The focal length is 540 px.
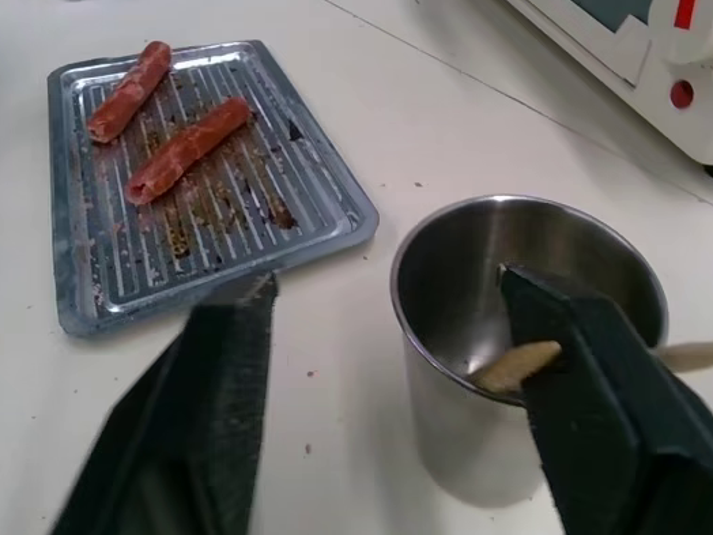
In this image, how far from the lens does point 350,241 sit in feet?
0.789

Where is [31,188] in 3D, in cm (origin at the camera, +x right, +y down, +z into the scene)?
(-17.1, -4.2, 28.2)

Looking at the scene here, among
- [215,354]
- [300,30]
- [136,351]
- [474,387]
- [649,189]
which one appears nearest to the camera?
[215,354]

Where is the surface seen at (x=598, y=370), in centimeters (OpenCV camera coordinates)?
(3.0, 1.3, 6.7)

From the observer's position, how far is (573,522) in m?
0.076

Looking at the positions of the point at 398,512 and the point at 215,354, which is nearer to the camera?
the point at 215,354

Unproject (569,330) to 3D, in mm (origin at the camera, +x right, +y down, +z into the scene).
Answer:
(29, 9, 73)

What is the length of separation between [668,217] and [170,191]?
0.813 ft

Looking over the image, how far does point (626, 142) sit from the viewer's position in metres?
0.292

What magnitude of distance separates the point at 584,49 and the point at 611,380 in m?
0.289

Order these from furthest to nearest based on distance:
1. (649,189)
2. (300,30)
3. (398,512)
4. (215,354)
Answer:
1. (300,30)
2. (649,189)
3. (398,512)
4. (215,354)

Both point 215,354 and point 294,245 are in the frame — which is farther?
point 294,245

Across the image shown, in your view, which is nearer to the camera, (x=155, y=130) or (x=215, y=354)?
(x=215, y=354)

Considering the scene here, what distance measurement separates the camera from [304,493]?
178mm

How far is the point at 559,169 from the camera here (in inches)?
11.05

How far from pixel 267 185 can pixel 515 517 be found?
18.6 centimetres

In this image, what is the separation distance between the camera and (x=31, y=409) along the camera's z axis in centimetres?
20.1

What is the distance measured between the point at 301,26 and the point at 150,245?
234 millimetres

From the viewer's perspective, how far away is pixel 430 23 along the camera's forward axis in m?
0.394

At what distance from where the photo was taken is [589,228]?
5.74 inches

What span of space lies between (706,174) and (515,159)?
99 millimetres

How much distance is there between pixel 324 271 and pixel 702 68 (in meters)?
0.186

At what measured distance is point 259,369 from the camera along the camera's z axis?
0.088m
